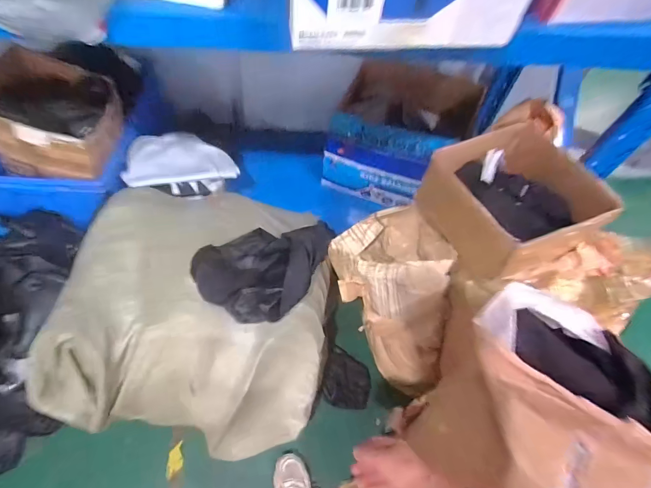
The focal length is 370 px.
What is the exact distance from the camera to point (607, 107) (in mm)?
1271

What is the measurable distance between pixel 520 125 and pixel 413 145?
0.293m

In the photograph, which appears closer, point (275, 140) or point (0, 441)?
point (0, 441)

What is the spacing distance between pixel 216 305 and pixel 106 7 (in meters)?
0.578

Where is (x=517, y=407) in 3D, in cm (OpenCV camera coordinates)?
(27.8, 24.3, 55.9)

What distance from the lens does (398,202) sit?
1.369 m

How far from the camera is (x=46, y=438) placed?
991 mm

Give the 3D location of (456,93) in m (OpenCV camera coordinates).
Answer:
(0.444, -0.520, 1.379)

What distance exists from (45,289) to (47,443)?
0.467 metres

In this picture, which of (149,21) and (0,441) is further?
(0,441)

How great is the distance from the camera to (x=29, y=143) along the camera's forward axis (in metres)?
0.919

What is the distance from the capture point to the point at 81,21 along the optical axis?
59.4 cm

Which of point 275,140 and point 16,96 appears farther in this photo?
point 275,140

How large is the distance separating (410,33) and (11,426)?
1.381m

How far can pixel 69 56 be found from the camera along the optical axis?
1078 mm

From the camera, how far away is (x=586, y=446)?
516mm

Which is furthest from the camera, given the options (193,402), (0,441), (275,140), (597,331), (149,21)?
(275,140)

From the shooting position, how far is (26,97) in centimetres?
98.1

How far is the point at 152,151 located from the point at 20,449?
991 millimetres

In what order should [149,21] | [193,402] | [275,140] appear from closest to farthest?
[149,21]
[193,402]
[275,140]

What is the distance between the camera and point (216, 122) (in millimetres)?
1460

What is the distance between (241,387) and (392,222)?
657 millimetres

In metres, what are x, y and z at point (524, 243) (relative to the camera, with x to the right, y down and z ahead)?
(0.463, 0.003, 0.930)
